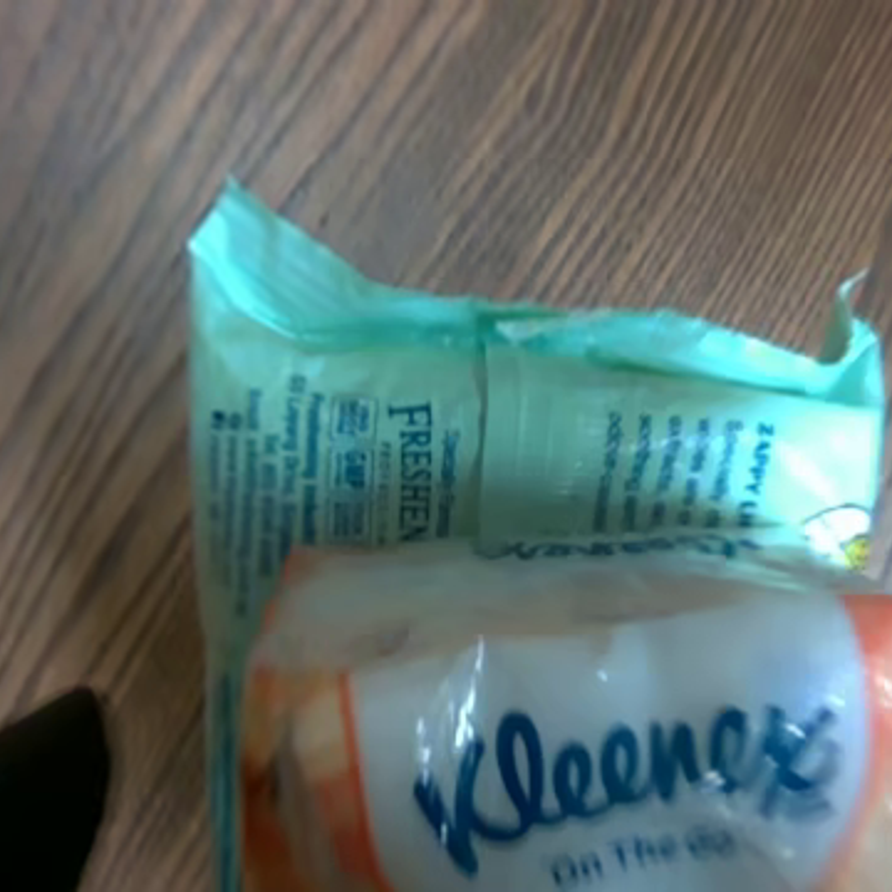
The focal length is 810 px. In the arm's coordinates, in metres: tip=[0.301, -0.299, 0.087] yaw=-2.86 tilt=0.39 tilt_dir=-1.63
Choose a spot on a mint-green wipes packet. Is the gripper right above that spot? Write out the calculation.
Mint-green wipes packet: at (415, 417)
Where the gripper would land: (483, 733)
Error right in the image ≈ -0.008 m
Error up in the image ≈ 0.038 m
Image right, in the arm's axes = (cos(yaw), sin(yaw)) = (cos(-2.86), sin(-2.86)) = (-0.961, -0.278)
Image up, in the arm's axes = (-sin(yaw), cos(yaw)) = (0.278, -0.961)
Move = error right · image right + error up · image up = -0.008 · (-0.961, -0.278) + 0.038 · (0.278, -0.961) = (0.018, -0.034) m
New position = tip + move = (0.301, -0.299) + (0.018, -0.034) = (0.319, -0.333) m
Length of the move = √(0.018² + (-0.034)²) = 0.038 m
Lined up (within 0.02 m)? 0.038 ≥ 0.02, so no
